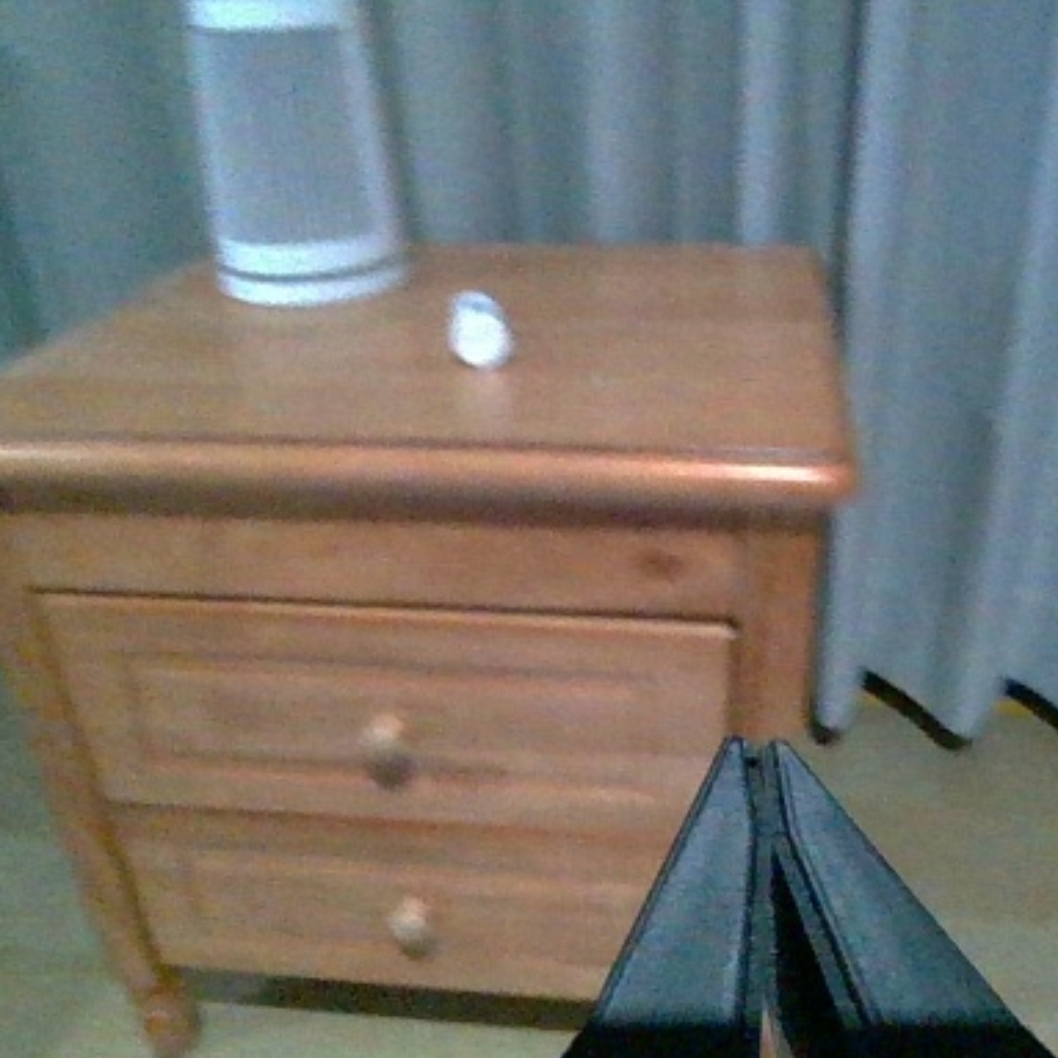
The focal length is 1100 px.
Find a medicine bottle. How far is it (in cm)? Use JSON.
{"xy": [484, 327], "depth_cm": 61.2}
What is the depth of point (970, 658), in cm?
102.1
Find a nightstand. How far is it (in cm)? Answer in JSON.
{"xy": [633, 396], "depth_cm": 57.1}
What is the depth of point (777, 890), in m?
0.082
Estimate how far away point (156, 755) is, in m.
0.634
